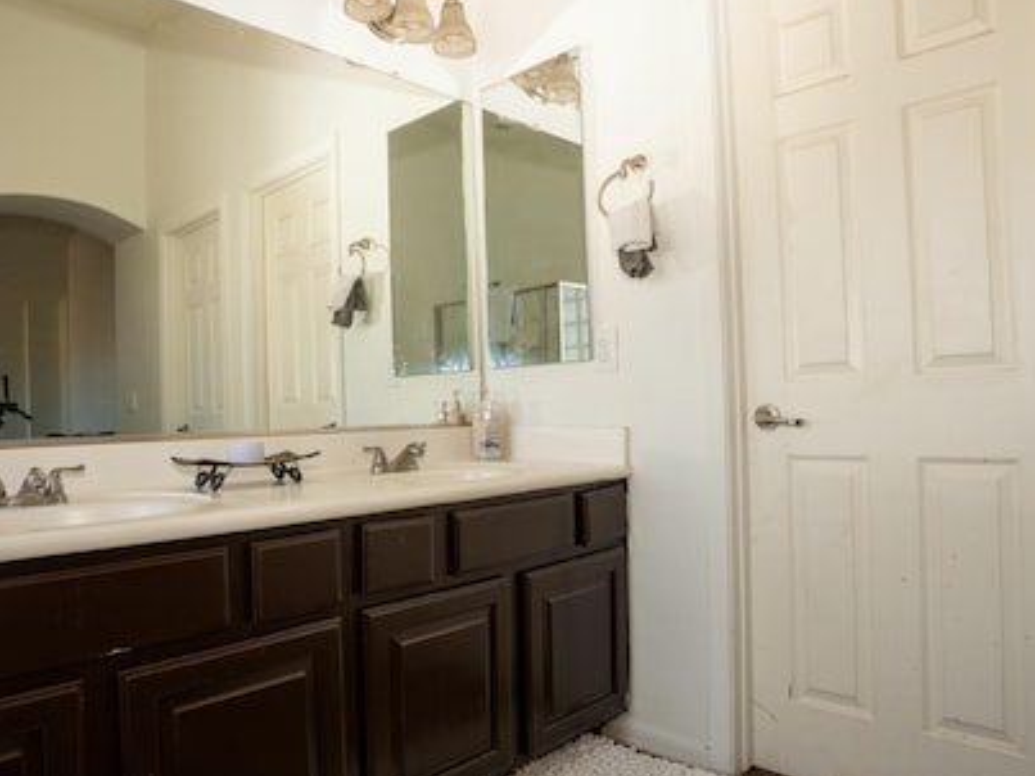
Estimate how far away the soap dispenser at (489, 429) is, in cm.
231.6
